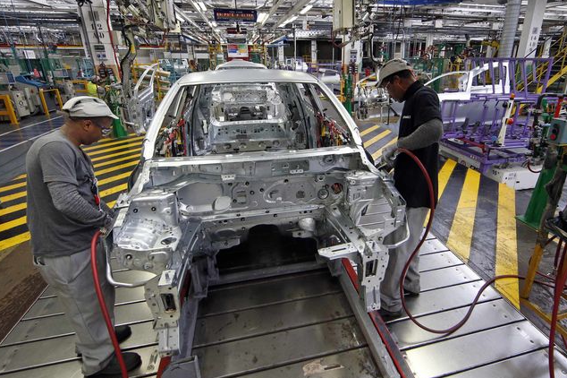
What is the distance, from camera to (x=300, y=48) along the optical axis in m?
29.5

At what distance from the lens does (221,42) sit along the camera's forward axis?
18085 mm

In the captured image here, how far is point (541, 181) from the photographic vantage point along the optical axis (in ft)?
10.6

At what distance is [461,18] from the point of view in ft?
44.1

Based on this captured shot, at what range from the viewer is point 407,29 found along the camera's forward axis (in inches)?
560

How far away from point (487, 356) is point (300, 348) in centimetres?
128

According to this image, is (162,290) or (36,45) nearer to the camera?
(162,290)

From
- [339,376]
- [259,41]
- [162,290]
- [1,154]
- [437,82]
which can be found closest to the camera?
[162,290]

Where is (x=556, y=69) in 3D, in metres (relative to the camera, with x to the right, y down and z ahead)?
(12.84, -5.61, 13.58)

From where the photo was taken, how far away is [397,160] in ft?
7.55

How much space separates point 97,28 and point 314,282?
8.53 meters

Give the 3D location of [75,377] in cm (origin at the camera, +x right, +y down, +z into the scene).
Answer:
(-132, 121, 216)

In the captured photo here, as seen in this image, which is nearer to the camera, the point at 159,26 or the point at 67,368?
the point at 67,368

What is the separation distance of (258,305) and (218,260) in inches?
29.0

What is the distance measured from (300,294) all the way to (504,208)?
326 centimetres

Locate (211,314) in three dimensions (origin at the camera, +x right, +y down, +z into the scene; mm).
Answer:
(-552, 981, 2539)

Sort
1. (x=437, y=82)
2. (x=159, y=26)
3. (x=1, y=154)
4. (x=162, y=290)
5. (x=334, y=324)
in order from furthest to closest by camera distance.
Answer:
(x=437, y=82) > (x=1, y=154) > (x=159, y=26) > (x=334, y=324) > (x=162, y=290)

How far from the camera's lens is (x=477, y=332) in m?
2.27

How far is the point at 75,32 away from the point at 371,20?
22376 millimetres

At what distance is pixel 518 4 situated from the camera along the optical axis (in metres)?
7.75

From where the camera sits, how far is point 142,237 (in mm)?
1684

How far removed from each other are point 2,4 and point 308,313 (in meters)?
14.8

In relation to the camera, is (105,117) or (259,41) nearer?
(105,117)
